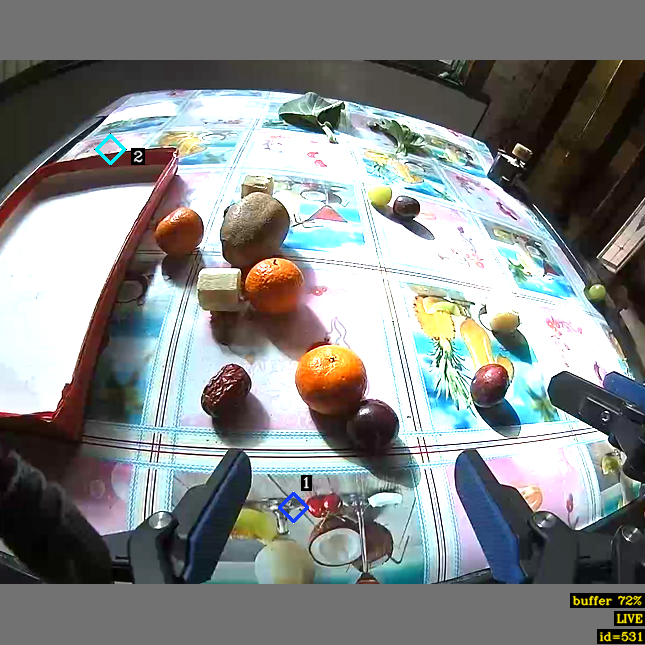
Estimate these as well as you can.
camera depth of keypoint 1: 13.3 centimetres
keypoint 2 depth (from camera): 34.0 centimetres
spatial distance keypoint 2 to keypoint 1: 48.0 centimetres
